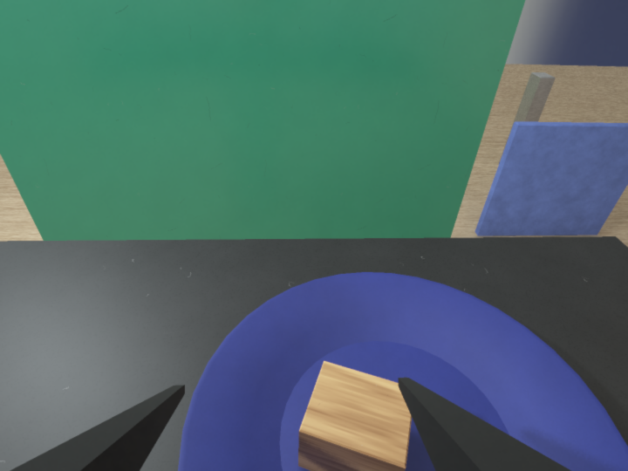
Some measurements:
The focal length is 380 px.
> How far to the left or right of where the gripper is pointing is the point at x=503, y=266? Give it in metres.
Best guess: 0.177 metres to the right.
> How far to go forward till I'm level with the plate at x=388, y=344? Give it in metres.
The plate at x=388, y=344 is 0.091 metres ahead.
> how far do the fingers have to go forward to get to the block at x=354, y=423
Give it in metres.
Around 0.009 metres to go.
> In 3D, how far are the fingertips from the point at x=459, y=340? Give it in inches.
My estimate: 5.5 inches.
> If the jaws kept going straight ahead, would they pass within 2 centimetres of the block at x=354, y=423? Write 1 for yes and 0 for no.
0
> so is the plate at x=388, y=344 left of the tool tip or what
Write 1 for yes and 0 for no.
0
